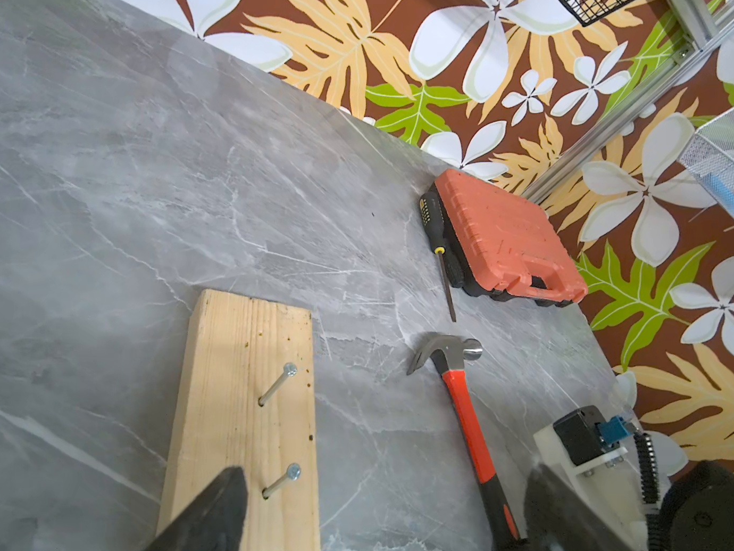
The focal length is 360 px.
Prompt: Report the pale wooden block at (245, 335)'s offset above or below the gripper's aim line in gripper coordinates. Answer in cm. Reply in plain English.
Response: The TCP, moving up or down in gripper coordinates to center on the pale wooden block at (245, 335), needs to go 4.8 cm down.

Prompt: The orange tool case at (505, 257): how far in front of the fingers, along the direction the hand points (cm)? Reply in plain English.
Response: Along where the gripper points, the separation between its tips and the orange tool case at (505, 257) is 38.9 cm.

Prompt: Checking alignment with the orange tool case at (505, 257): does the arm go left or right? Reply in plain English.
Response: To line up with the orange tool case at (505, 257), the gripper must shift right.

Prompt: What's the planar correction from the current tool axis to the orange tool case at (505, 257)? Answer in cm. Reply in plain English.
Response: The alignment correction needed for the orange tool case at (505, 257) in the tool frame is 16.5 cm to the right and 10.0 cm down.

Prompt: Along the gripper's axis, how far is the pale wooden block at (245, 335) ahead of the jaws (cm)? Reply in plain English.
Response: The axial distance from the jaws to the pale wooden block at (245, 335) is 13.8 cm.

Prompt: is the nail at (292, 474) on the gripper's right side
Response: no

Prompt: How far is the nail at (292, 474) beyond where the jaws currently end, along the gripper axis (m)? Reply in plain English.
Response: Along the tool axis, the nail at (292, 474) sits beyond the tool tip by 0.057 m.

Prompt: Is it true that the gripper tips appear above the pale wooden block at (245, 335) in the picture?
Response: No.

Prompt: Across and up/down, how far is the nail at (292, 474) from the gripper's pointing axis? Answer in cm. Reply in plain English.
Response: The in-plane displacement from the gripper axis to the nail at (292, 474) amounts to 4.6 cm to the left and 7.0 cm down.

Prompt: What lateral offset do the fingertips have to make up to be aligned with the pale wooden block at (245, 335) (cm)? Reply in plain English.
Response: The lateral shift required before the jaws line up with the pale wooden block at (245, 335) is 9.3 cm to the left.

